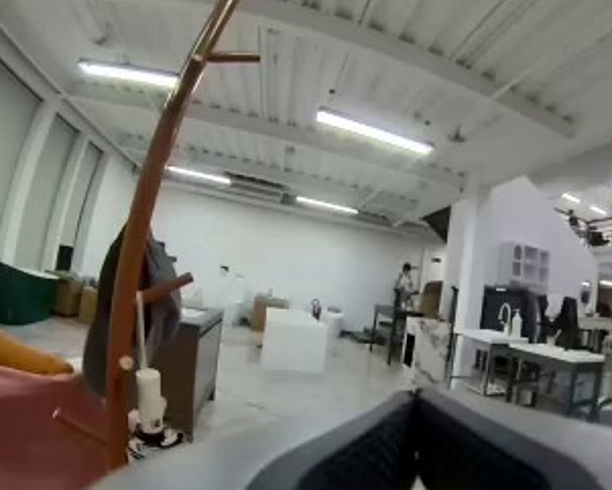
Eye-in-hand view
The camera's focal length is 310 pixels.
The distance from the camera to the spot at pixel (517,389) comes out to 215 cm.
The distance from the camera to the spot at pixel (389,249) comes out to 520 cm.
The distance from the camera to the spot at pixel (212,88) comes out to 319 cm.
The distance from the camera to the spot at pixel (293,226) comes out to 548 cm.
